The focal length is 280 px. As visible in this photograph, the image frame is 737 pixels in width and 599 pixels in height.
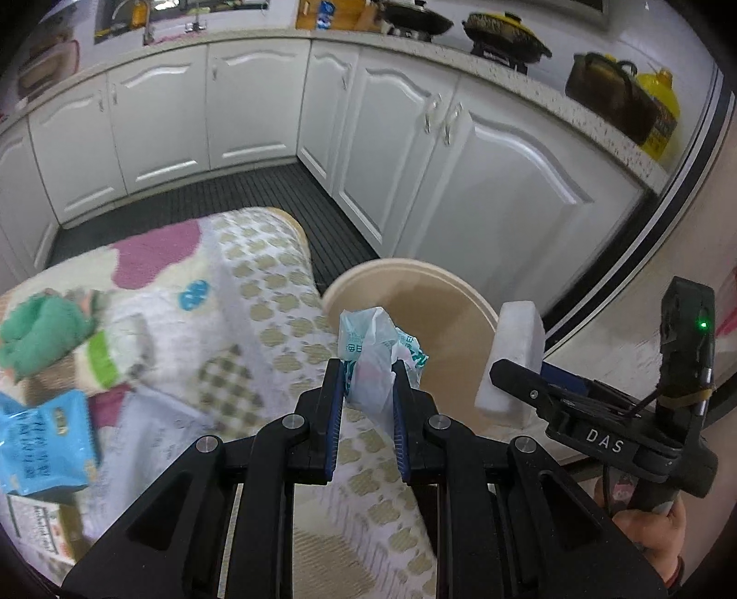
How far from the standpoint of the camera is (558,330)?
14.27 inches

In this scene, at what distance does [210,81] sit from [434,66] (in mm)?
949

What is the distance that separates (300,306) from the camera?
0.238m

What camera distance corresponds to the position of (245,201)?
1.121 metres

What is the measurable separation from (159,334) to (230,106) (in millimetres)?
1252

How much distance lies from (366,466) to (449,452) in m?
0.133

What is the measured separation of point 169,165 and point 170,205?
0.692ft

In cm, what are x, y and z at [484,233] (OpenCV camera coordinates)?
(26.4, -15.0, 57.6)

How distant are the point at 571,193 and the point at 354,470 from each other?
51.5 centimetres

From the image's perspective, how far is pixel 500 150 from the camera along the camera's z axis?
0.461m

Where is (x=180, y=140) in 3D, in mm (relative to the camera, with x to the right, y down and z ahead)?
(-837, -734, 931)

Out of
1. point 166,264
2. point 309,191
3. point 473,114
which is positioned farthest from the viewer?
point 309,191

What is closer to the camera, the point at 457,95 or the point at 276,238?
the point at 276,238

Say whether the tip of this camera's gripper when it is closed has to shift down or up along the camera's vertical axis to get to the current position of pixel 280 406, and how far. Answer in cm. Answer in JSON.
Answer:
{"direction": "down", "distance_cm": 3.9}

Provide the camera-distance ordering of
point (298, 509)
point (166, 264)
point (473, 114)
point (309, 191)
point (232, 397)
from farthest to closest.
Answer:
point (309, 191) → point (473, 114) → point (166, 264) → point (232, 397) → point (298, 509)

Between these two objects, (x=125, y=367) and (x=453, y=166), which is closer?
(x=125, y=367)

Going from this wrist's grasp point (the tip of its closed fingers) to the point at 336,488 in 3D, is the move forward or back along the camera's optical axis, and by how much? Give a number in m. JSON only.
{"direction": "forward", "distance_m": 0.029}

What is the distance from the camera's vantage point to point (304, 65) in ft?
3.105

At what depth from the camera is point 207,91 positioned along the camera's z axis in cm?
82.4

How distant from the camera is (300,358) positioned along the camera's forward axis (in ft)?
0.694

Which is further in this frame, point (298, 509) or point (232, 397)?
point (232, 397)

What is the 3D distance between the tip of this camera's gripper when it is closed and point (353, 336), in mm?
20

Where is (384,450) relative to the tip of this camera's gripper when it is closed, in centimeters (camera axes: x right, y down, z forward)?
(1.4, 7.1, 5.2)

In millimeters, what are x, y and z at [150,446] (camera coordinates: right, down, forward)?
(-138, 93, 125)

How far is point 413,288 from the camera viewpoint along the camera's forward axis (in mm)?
424

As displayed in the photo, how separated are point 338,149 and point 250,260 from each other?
91.1cm

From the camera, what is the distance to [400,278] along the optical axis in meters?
0.409
